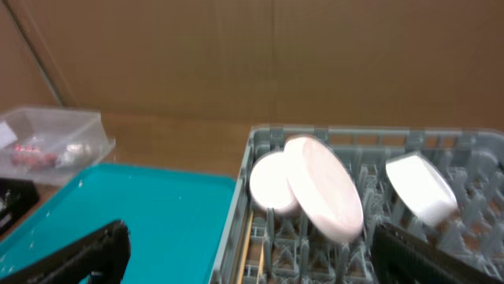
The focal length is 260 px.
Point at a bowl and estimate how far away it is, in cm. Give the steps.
Pixel: (272, 185)
Edge pixels: (262, 156), (278, 213)
Apparent span = √((278 - 262)² + (213 - 156)²) = 59 px
True span ≈ 9.8 cm
Depth = focal length × true span / apparent span = 260 × 9.8 / 59 = 43.2 cm
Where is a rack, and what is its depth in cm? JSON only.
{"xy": [260, 142], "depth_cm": 57.6}
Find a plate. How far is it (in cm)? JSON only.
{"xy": [323, 189], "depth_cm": 36.6}
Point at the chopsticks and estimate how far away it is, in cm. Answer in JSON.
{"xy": [243, 256], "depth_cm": 40.6}
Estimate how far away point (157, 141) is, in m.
0.753
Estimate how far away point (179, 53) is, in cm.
74.2
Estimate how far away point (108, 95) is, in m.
0.908
